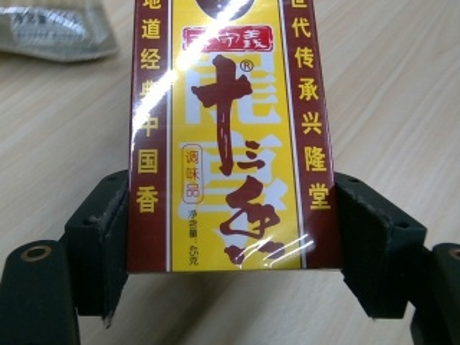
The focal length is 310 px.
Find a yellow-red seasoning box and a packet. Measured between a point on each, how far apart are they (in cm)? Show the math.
Yellow-red seasoning box: at (232, 183), depth ≈ 8.0 cm
Packet: at (56, 30), depth ≈ 15.8 cm
Difference in the image plane ≈ 11.1 cm
Depth difference = 15.8 - 8.0 = 7.8 cm
Distance = sqrt(difference in the image plane^2 + depth difference^2) = sqrt(11.1^2 + 7.8^2) = 13.6 cm
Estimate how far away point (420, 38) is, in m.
0.205
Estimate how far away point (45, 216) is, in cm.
13.9
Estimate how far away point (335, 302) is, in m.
0.139
